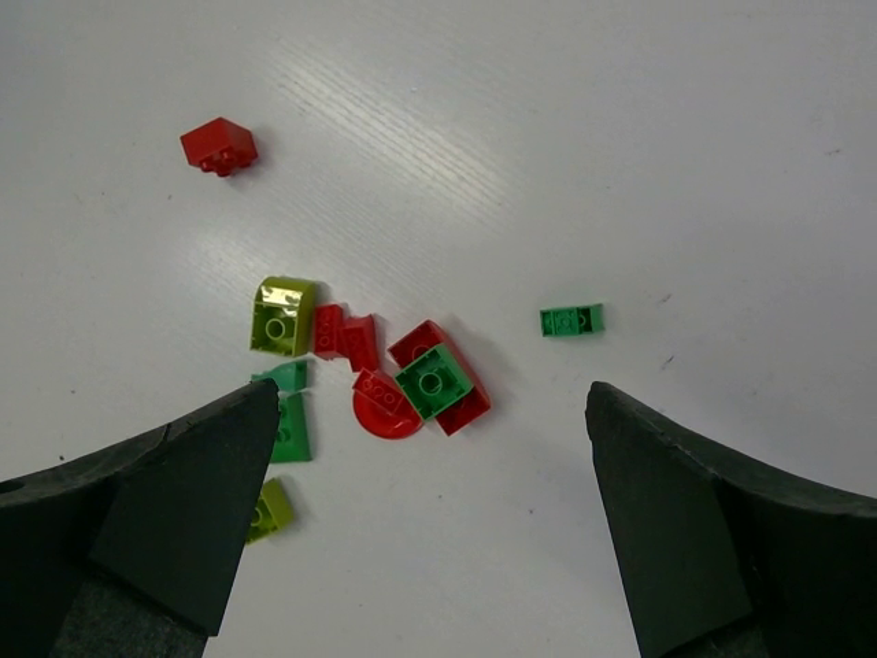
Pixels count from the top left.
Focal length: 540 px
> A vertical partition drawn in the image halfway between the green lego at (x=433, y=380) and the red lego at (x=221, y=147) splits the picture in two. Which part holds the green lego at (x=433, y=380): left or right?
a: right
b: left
a
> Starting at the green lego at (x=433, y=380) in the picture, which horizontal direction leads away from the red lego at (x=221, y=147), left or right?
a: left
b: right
b
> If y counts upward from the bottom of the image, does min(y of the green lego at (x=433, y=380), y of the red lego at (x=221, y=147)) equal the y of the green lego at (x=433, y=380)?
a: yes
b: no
a
